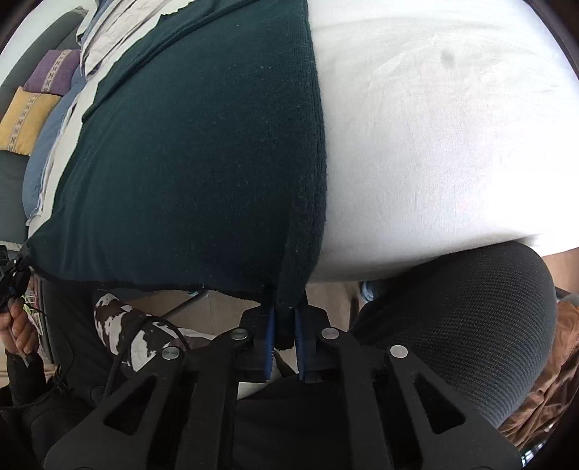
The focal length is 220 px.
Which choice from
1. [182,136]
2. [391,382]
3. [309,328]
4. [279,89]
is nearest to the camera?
[391,382]

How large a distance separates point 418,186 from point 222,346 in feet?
0.37

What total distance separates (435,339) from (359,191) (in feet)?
0.28

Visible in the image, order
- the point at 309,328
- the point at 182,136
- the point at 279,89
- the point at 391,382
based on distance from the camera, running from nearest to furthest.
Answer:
the point at 391,382 < the point at 309,328 < the point at 279,89 < the point at 182,136

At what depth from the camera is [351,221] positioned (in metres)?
0.11

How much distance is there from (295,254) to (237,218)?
37 millimetres

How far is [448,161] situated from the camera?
0.287 feet

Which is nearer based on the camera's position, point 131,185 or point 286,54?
point 286,54

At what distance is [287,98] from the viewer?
0.337 feet

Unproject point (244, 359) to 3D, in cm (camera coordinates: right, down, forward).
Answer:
(-1.3, 4.4, 6.7)

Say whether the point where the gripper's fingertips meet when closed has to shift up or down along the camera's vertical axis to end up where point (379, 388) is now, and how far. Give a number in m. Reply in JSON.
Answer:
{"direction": "down", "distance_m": 0.019}

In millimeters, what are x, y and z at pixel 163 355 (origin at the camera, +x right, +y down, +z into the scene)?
(-41, 42, 60)

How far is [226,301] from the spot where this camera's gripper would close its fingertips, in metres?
0.60

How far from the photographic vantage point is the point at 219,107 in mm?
121

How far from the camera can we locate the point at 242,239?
0.12 meters

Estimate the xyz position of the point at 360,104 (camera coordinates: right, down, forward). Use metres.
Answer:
(0.042, -0.069, 0.101)

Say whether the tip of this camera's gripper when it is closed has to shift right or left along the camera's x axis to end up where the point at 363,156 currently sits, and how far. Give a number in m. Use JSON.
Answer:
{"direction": "right", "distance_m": 0.039}

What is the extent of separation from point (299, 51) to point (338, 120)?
0.06m

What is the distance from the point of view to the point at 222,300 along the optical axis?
0.68 meters

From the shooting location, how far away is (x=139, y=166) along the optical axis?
0.14m

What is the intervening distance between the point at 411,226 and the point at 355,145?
0.05 m

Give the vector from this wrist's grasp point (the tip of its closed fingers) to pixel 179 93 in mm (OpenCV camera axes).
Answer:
(-81, -143, 4)

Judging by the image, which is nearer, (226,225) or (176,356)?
(176,356)

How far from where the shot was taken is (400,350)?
0.208 ft

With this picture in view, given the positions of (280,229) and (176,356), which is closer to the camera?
(176,356)

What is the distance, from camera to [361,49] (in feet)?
0.33

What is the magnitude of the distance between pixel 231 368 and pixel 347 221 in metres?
0.09
